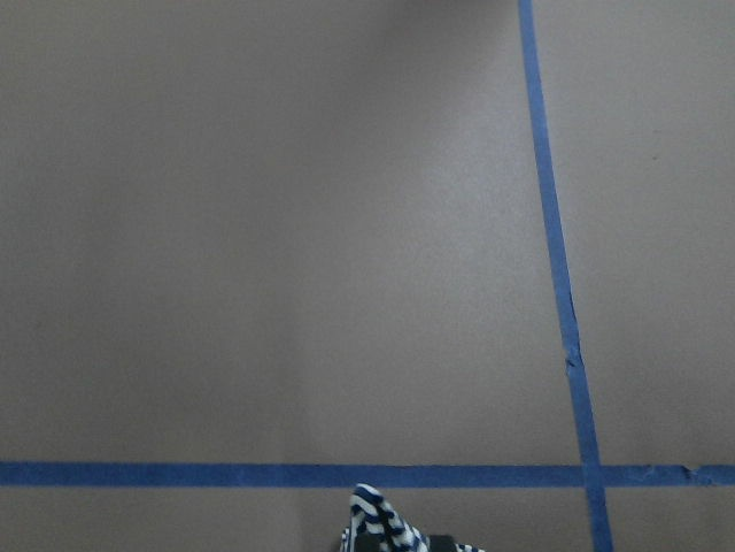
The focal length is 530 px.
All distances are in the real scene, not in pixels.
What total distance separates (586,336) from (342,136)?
0.190m

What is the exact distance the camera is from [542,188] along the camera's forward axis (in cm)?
33.7

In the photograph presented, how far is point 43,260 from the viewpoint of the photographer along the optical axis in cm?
29.3

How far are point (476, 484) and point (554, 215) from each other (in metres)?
0.167

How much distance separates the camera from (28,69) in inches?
13.35

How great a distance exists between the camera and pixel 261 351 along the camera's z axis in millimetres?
283

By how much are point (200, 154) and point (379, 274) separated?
133 mm

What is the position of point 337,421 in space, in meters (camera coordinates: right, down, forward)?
(-0.016, 0.073, 0.273)

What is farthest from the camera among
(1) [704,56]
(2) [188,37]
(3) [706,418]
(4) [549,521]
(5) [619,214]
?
(1) [704,56]

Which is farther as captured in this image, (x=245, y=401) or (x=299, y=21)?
(x=299, y=21)

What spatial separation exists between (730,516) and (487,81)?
0.967 feet

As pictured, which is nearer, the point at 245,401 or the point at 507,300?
the point at 245,401

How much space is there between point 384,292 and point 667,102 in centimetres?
25.3

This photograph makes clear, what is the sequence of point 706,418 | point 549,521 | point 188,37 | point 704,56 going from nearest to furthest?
point 549,521, point 706,418, point 188,37, point 704,56

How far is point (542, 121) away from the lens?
1.175 ft

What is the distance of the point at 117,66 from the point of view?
1.136 feet

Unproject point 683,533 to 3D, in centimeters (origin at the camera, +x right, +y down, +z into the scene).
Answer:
(15.9, 12.8, 26.7)

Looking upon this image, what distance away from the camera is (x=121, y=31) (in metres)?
0.357

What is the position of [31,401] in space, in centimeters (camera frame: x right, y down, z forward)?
(-16.7, 6.1, 26.4)

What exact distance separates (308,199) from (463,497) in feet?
0.607

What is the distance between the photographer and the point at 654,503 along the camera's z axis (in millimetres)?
271

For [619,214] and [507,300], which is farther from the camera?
[619,214]

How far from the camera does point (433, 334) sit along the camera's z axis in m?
0.295
